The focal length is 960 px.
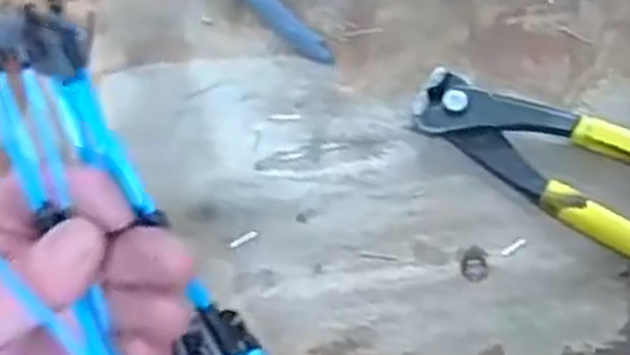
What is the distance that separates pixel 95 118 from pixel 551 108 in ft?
0.582

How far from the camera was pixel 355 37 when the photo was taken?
0.406 m

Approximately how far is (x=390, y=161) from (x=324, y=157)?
27 mm

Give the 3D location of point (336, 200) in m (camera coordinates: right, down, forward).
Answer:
(0.009, 0.009, 0.380)

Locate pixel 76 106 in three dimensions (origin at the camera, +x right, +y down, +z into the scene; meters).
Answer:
(-0.072, -0.022, 0.297)

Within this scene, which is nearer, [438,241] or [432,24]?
[438,241]

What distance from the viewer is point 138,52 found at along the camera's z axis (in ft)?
1.345

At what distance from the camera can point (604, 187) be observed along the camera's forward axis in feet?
1.216

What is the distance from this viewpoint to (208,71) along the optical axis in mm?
405

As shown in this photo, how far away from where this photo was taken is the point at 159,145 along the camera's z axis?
390 mm

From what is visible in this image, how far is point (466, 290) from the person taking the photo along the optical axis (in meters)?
0.359

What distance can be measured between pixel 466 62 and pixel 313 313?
4.90 inches

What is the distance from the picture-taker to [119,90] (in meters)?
0.402

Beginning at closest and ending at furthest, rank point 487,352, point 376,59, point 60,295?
point 60,295
point 487,352
point 376,59

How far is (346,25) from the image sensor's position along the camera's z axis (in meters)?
0.408

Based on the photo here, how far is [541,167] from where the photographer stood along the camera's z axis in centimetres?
37.3

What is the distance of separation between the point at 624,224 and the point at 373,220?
0.313ft

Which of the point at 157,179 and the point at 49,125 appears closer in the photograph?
the point at 49,125

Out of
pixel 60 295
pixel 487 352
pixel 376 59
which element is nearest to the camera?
pixel 60 295

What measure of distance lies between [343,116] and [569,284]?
112 millimetres

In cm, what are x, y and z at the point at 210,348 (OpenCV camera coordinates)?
(-3.5, 5.7, 32.3)

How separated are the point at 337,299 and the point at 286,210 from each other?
0.042 m

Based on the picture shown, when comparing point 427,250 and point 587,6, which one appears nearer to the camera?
point 427,250
